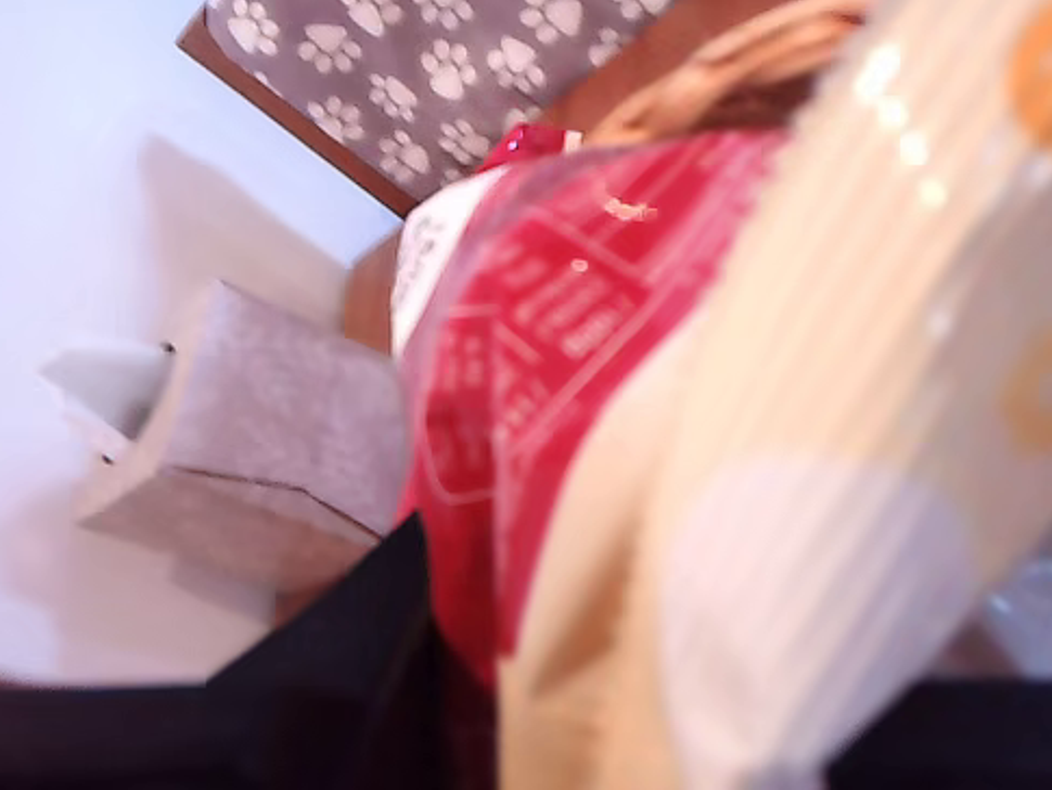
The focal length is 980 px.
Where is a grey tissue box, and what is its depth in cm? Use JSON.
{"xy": [257, 441], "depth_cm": 43.8}
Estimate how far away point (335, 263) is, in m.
0.69
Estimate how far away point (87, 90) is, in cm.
61.6
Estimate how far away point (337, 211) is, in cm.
69.4
